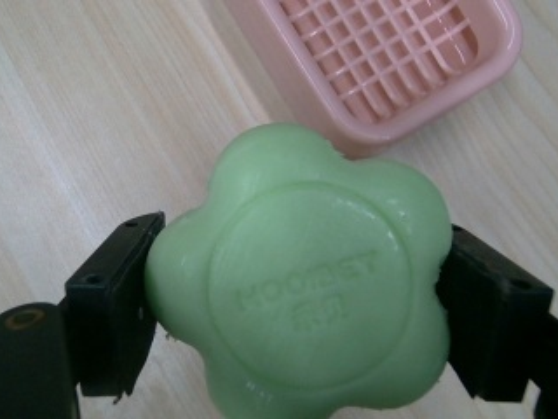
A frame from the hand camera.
Input: Which one is deeper in the image, the surface at (x=187, y=178) or the surface at (x=211, y=302)?
Output: The surface at (x=187, y=178)
Input: Is a green soap visible?
Output: Yes
Input: Camera-wise, the surface at (x=243, y=156) or the surface at (x=20, y=23), which is closer?
Output: The surface at (x=243, y=156)
